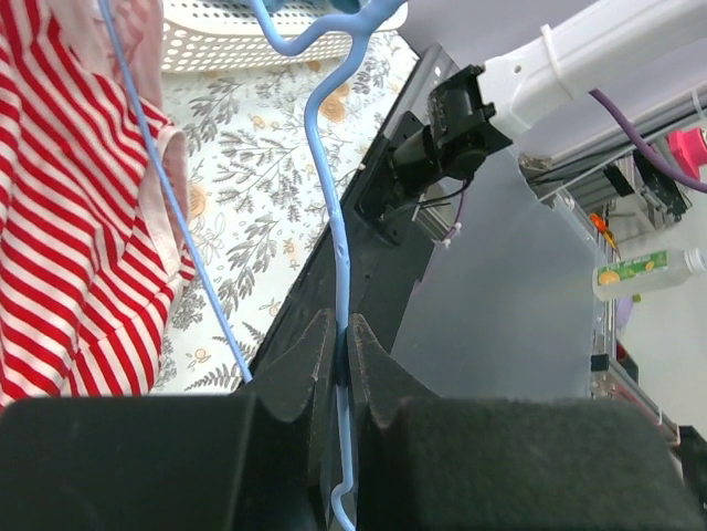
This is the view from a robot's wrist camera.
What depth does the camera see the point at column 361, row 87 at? 21.3 in
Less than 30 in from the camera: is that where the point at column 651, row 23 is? Yes
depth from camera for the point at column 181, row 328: 12.7 in
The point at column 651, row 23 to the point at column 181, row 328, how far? 16.1 in
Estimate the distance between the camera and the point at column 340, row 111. 19.8 in
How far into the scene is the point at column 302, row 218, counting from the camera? 16.6 in
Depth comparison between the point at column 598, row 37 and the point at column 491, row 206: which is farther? The point at column 491, row 206
